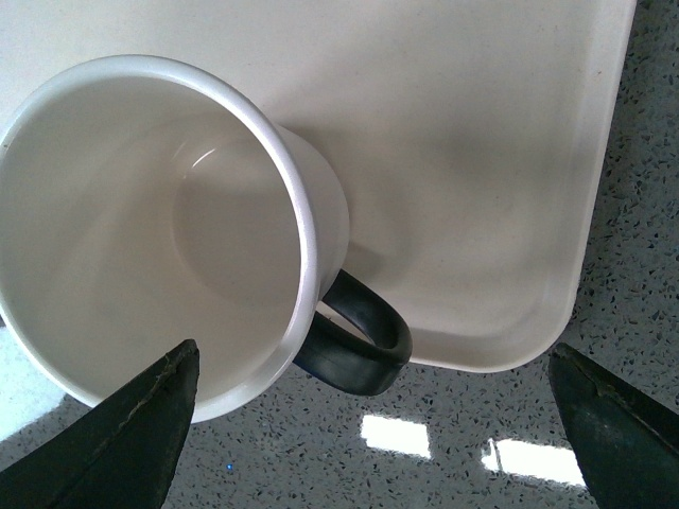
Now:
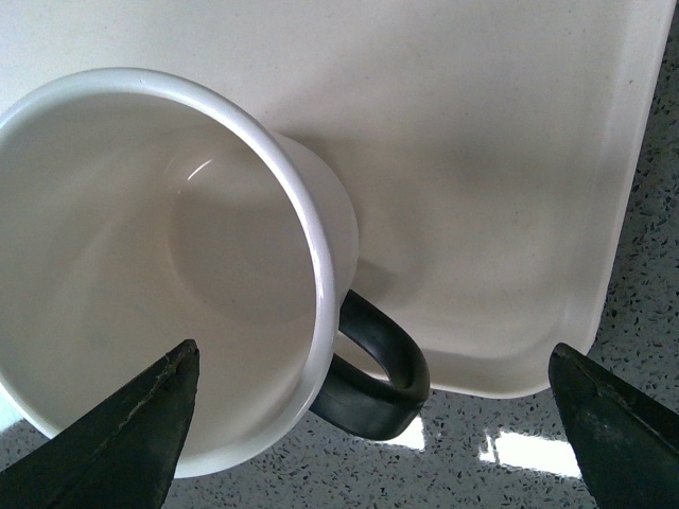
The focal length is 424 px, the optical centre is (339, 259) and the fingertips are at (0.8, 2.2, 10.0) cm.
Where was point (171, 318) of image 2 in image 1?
[174, 298]
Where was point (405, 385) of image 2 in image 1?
[389, 347]
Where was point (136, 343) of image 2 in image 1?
[142, 314]
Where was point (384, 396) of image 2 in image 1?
[368, 353]
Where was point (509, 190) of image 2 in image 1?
[490, 176]
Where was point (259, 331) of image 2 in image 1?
[256, 311]
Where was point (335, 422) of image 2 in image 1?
[324, 378]
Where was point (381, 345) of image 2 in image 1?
[369, 319]
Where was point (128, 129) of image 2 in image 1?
[137, 113]
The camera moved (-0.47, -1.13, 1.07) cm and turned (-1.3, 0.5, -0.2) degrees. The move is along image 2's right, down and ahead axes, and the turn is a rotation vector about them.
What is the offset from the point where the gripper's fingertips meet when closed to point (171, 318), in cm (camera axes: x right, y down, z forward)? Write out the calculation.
Match in image 1: (174, 298)
Lens distortion: small
Without the rotation = (174, 298) rotated by (1.3, -0.5, 0.2) degrees = (170, 288)
Shift in y = 288 - 318 = -30 px
Pixels from centre = 288 - 259 = 29 px
Depth = (focal length × move down - pixels from centre × move ahead) / shift = (424 × (-1.13) - 29 × 1.07) / (-30) = (-479.12 - 31.03) / (-30) = -510.15 / (-30) = 17.0 cm
Right of the camera = (x - centre x) × depth / focal length = (171 - 339) × 17.0 / 424 = -6.7 cm
Down from the camera = (y - centre y) × depth / focal length = (318 - 259) × 17.0 / 424 = 2.4 cm
Offset = (right, down, depth) - fingertips = (-6.7, 2.4, 17.0) - (0.8, 2.2, 10.0) = (-7.5, 0.2, 7.0) cm
Would closing now pinch that exact spot? no
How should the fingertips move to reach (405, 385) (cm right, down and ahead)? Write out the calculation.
Match in image 1: (389, 347)
Lens distortion: small
Without the rotation = (389, 347) rotated by (1.3, -0.5, 0.2) degrees = (385, 337)
Shift in y = 337 - 385 = -48 px
Pixels from centre = 337 - 259 = 78 px
Depth = (focal length × move down - pixels from centre × move ahead) / shift = (424 × (-1.13) - 78 × 1.07) / (-48) = (-479.12 - 83.46) / (-48) = -562.58 / (-48) = 11.7 cm
Right of the camera = (x - centre x) × depth / focal length = (405 - 339) × 11.7 / 424 = 1.8 cm
Down from the camera = (y - centre y) × depth / focal length = (385 - 259) × 11.7 / 424 = 3.5 cm
Offset = (right, down, depth) - fingertips = (1.8, 3.5, 11.7) - (0.8, 2.2, 10.0) = (1.0, 1.3, 1.7) cm
Would closing now pinch that exact spot? no
